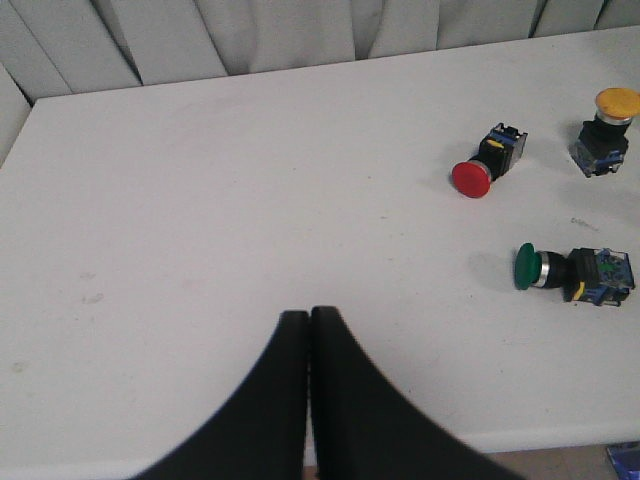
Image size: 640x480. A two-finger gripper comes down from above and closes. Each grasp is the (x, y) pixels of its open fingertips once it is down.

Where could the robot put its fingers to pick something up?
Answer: [[467, 157], [515, 178]]

